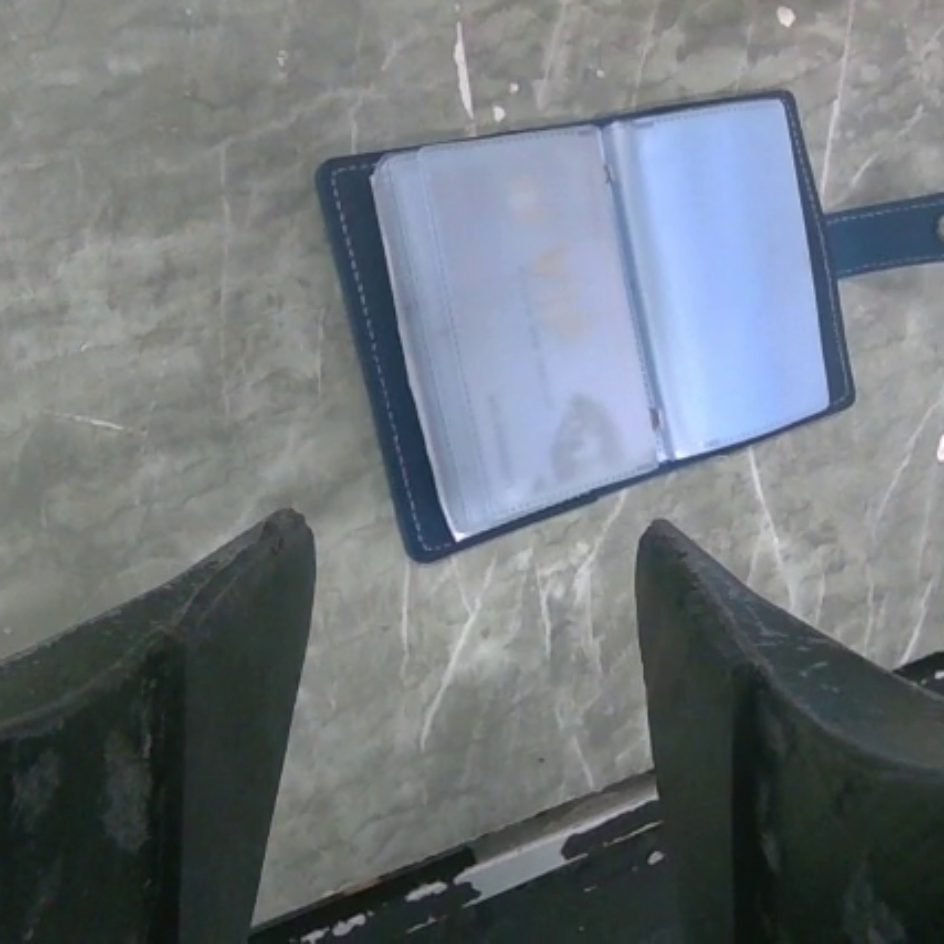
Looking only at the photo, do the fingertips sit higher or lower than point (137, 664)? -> higher
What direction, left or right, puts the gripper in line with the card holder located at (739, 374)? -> right
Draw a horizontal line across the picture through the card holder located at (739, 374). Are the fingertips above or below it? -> below
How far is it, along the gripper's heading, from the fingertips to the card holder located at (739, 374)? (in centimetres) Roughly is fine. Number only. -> 11
